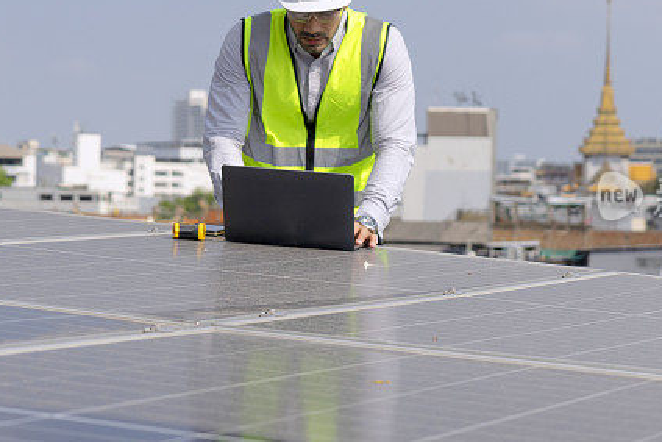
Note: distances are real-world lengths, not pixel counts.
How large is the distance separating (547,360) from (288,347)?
0.90 meters

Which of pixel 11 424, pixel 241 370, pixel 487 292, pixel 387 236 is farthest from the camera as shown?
pixel 387 236

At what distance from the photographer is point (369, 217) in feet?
26.9

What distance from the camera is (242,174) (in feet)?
26.1

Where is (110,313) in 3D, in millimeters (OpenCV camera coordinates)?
(-873, 364, 5660)

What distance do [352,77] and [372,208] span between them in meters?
0.89

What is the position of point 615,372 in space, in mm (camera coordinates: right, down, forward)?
(940, 499, 4744)

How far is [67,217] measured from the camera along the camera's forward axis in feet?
33.8

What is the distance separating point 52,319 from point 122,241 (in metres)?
3.23

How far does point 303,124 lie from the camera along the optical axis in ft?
28.9

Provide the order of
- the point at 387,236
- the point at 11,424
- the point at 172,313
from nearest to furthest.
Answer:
the point at 11,424 < the point at 172,313 < the point at 387,236

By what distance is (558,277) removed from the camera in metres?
7.84

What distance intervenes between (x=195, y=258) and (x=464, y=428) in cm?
417

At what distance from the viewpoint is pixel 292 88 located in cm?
871

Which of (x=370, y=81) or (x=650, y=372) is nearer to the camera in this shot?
(x=650, y=372)

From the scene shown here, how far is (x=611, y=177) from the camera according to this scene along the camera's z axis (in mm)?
75603

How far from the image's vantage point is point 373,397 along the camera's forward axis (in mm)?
4120

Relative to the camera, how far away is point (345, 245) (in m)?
8.17

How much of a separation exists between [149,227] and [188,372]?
5316 mm

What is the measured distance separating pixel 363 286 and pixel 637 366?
214 cm

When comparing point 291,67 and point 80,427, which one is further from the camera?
point 291,67

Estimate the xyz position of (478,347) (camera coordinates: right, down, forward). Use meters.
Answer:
(0.53, 0.46, 5.18)
